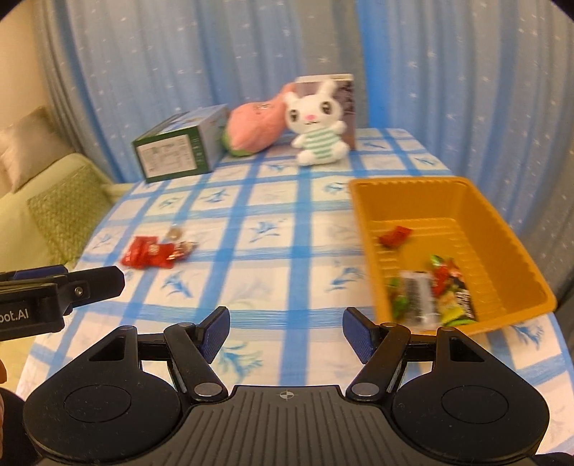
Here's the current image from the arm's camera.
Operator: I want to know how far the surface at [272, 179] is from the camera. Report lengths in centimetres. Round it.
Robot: 56 centimeters or so.
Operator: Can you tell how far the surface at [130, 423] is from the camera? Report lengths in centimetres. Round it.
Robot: 4 centimeters or so.
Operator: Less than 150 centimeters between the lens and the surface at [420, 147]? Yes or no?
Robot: yes
